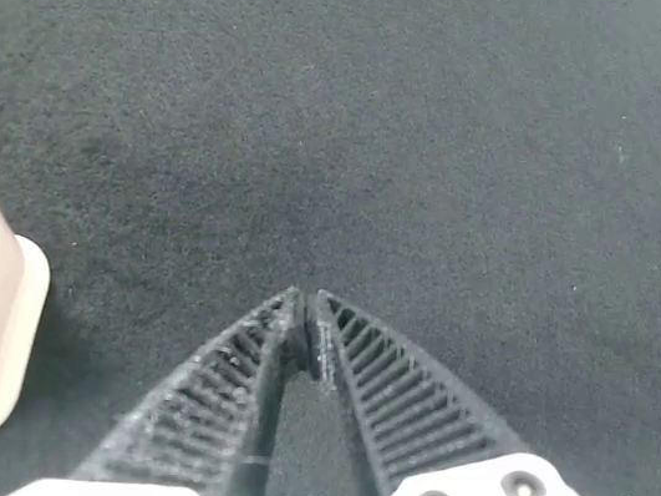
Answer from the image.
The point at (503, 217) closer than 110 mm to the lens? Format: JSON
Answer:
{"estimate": false}
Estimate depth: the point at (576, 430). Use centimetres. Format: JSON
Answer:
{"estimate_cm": 21.7}
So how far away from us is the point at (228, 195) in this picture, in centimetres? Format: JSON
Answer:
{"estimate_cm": 22.9}
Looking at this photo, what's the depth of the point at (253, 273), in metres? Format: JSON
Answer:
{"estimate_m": 0.217}
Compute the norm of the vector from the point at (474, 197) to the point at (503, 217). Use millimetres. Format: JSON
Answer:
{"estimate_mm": 16}
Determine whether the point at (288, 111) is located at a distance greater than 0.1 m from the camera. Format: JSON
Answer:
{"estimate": true}
